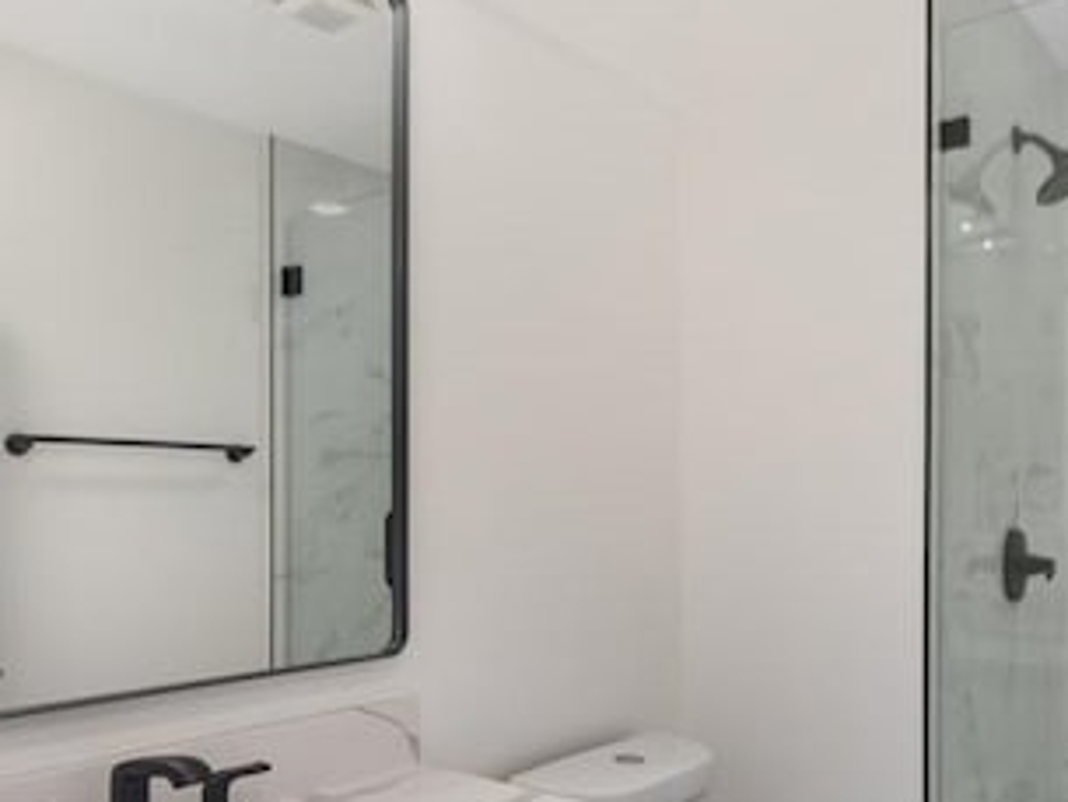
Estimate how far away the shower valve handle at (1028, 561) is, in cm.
213.7
